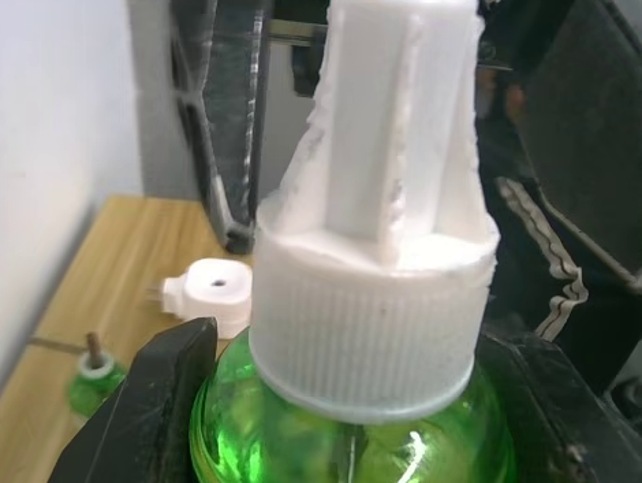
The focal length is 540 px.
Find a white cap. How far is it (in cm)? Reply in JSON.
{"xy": [377, 242], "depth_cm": 5.6}
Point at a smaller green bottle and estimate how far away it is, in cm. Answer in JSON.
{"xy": [107, 370], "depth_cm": 34.6}
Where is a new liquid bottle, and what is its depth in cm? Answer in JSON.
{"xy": [353, 448], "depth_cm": 6.2}
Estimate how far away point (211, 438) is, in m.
0.07
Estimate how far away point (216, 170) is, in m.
0.07
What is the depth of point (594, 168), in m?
0.08
